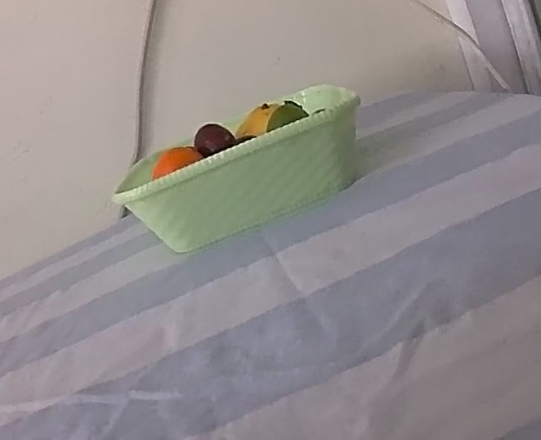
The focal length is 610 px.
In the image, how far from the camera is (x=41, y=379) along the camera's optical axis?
0.29 metres

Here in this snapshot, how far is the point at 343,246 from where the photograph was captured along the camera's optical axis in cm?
30.1

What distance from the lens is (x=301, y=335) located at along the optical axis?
0.24m

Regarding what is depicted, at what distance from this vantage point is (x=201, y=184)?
0.36m

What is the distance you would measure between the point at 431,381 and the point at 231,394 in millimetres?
77

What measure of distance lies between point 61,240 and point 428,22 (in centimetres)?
46.4

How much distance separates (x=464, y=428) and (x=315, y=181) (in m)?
0.23

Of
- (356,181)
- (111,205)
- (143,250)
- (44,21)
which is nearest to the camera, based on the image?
(356,181)

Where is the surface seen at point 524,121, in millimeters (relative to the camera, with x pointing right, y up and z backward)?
(169, 70, -379)

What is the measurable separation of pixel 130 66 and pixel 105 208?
0.490 feet

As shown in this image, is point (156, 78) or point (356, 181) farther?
point (156, 78)

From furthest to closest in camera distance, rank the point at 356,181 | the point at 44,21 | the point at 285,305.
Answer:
the point at 44,21
the point at 356,181
the point at 285,305

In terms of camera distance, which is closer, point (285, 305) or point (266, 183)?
point (285, 305)

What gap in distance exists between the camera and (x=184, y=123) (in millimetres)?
617

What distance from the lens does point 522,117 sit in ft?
1.27

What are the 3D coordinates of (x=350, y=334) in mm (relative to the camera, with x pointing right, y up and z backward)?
(31, -43, -228)

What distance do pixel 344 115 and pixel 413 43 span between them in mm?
330

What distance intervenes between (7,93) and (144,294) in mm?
341

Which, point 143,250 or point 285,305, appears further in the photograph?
point 143,250

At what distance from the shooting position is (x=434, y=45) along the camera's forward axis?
2.129 feet

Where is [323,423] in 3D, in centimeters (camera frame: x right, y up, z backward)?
(1.8, -6.5, -19.0)

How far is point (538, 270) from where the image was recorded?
219 millimetres

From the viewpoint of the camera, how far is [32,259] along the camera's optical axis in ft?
2.02
